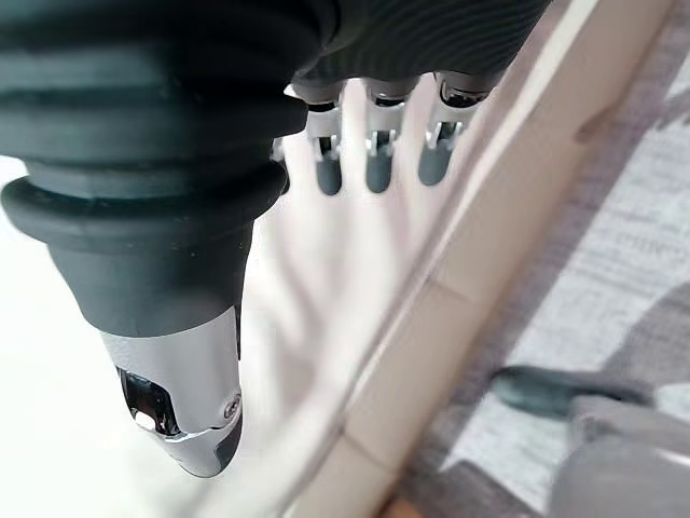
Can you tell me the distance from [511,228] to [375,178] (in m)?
0.273

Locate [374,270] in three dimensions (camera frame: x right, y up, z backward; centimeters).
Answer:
(4.3, 0.4, -31.7)

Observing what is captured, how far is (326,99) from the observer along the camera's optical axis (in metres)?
0.119

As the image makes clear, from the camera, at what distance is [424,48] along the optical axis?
85 millimetres

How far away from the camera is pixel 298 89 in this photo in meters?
0.110

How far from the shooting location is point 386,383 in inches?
15.43

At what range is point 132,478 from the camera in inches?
12.05

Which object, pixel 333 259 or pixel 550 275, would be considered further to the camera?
pixel 550 275

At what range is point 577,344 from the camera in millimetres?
540

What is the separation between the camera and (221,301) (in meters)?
0.064

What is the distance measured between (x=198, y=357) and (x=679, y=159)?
77.2 cm

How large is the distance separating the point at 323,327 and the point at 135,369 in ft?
0.832

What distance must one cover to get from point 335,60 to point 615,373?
2.078 ft

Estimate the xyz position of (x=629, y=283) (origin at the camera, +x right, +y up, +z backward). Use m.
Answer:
(0.469, -0.013, -0.530)

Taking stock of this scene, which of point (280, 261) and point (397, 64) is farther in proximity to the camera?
point (280, 261)

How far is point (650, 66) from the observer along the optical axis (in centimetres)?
57.0

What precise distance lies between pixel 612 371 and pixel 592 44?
0.445 m

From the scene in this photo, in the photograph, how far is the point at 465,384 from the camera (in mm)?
592

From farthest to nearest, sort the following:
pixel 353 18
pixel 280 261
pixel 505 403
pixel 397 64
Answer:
pixel 505 403, pixel 280 261, pixel 397 64, pixel 353 18

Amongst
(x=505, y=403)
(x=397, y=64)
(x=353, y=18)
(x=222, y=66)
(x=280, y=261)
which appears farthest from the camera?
(x=505, y=403)

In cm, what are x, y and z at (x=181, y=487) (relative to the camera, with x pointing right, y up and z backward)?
(-13.4, -19.3, -31.0)

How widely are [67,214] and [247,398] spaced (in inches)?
11.04
